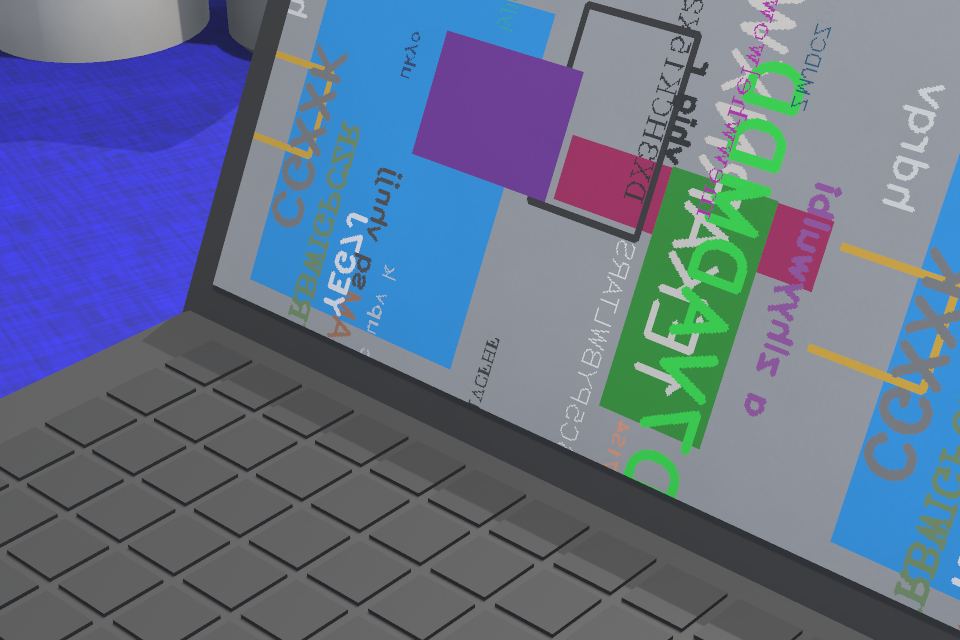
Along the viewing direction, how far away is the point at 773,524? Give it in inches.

15.9 inches from the camera.

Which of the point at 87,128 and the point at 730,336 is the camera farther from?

That's the point at 87,128.

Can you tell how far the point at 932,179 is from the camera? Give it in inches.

It's 15.2 inches away.

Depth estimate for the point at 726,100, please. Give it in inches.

16.4 inches.

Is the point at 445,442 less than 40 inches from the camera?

Yes

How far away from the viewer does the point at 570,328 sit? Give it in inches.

Maybe 17.3 inches.

